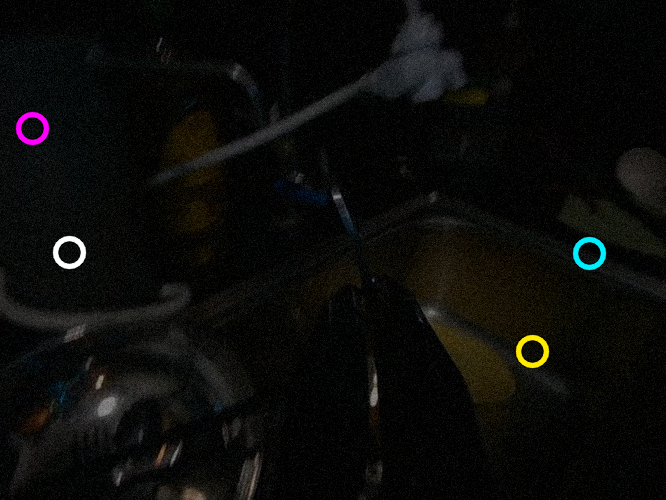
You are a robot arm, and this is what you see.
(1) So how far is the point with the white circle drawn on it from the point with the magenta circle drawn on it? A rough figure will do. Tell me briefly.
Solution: 9cm
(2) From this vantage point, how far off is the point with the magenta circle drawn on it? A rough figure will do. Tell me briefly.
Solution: Approximately 26cm.
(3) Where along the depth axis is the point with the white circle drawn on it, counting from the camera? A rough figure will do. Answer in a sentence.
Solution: That's 31cm.
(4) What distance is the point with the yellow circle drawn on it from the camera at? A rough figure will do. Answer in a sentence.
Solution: I'd say 61cm.
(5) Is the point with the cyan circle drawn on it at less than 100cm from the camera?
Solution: Yes
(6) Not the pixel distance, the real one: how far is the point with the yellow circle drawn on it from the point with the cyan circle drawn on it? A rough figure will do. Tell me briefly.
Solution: Close to 17cm.
